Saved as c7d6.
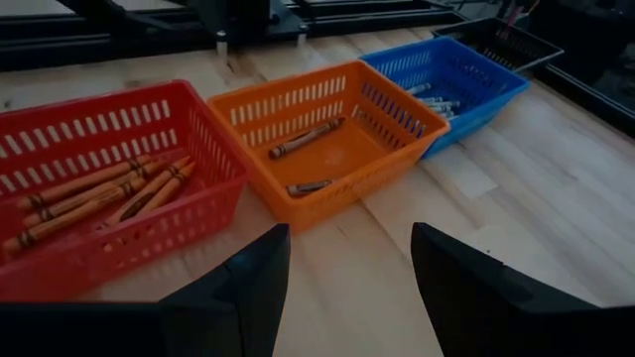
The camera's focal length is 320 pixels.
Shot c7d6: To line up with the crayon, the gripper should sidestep left.
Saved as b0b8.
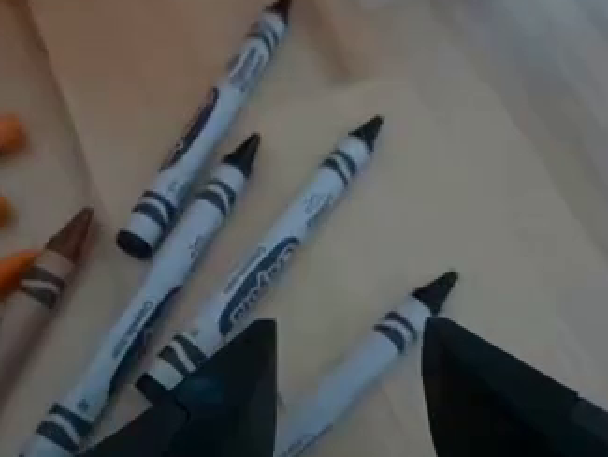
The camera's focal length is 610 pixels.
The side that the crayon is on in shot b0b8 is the left.
